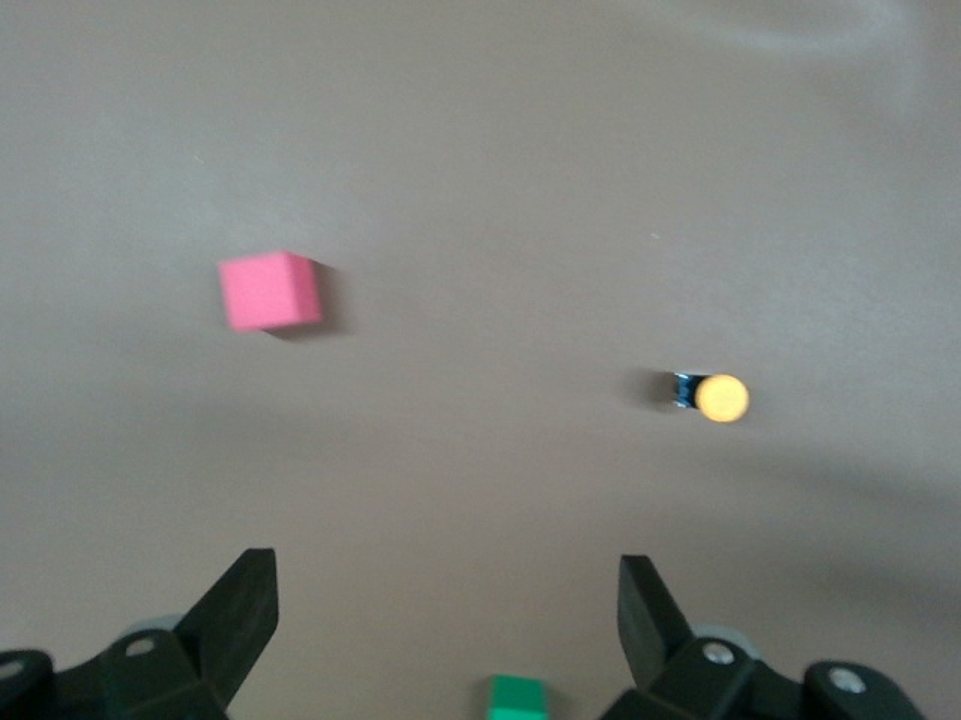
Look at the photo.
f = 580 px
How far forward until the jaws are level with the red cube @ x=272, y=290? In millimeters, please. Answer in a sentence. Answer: Only counting the approach direction, the red cube @ x=272, y=290 is forward of the fingertip plane by 339mm.
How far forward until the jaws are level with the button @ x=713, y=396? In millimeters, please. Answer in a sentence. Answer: Only counting the approach direction, the button @ x=713, y=396 is forward of the fingertip plane by 298mm.
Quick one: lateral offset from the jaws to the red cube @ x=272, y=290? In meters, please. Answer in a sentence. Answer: The side-to-side move that centers the gripper on the red cube @ x=272, y=290 is 0.171m left.
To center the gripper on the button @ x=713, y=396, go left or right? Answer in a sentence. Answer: Relative to the end effector, the button @ x=713, y=396 falls on the right.
